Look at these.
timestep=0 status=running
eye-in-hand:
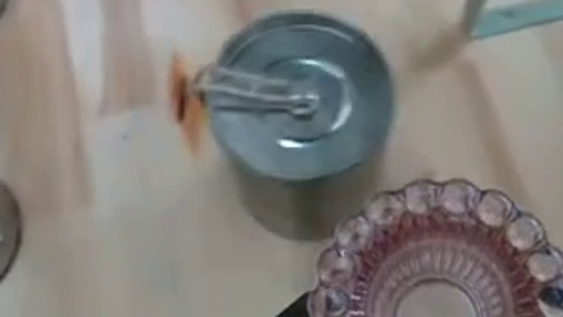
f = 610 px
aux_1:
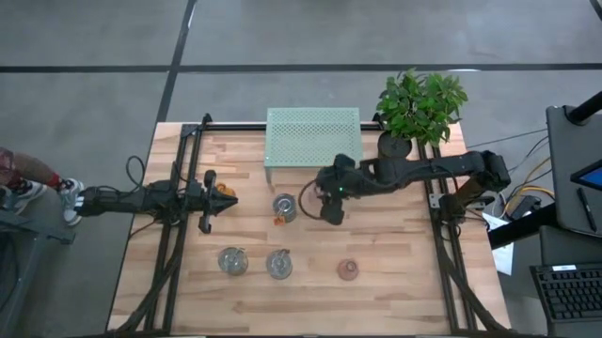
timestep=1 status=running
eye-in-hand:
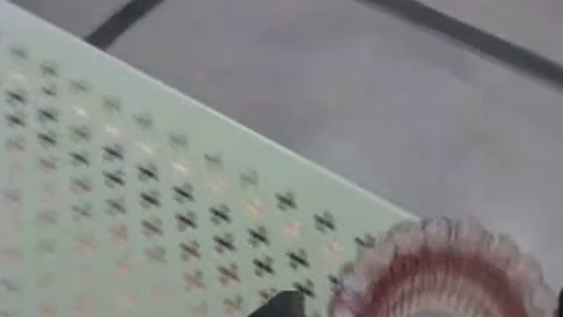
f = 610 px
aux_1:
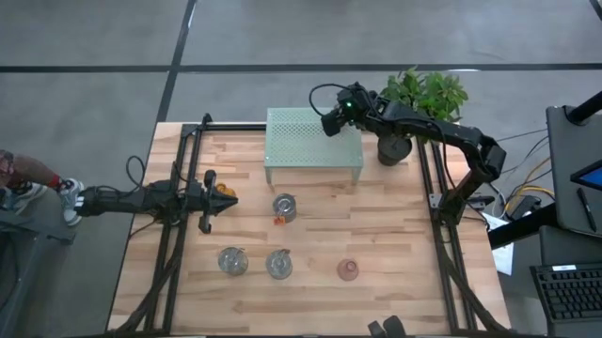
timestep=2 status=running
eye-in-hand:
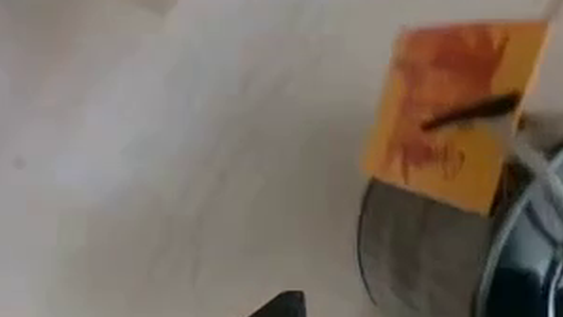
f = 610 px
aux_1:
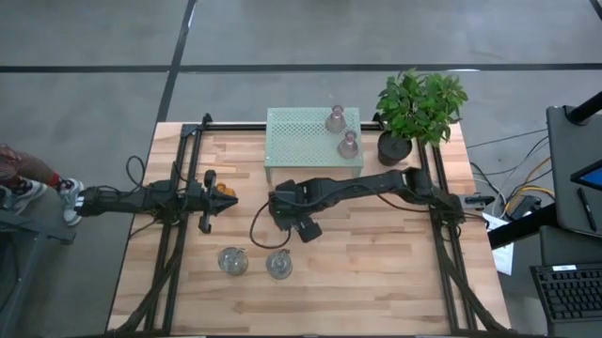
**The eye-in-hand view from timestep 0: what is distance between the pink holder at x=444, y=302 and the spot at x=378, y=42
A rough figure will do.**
About 27 centimeters

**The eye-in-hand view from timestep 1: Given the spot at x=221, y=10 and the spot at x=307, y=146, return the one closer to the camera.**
The spot at x=307, y=146

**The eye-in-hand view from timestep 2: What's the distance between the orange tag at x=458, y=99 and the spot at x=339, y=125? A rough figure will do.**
About 7 centimeters

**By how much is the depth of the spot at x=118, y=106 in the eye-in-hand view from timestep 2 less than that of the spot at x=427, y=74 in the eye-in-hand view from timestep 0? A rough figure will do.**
17 centimeters

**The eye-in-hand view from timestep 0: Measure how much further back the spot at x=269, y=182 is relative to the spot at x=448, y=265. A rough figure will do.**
About 15 centimeters

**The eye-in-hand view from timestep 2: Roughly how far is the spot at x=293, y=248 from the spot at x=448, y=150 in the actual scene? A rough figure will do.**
About 8 centimeters

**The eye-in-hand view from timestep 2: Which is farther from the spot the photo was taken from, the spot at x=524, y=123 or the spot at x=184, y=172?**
The spot at x=184, y=172

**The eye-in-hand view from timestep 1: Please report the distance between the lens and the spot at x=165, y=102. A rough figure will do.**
About 25 centimeters

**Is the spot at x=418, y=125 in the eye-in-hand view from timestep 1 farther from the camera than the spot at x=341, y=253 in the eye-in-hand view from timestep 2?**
Yes

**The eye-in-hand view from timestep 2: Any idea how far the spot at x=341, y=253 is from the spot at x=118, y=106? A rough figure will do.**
About 7 centimeters

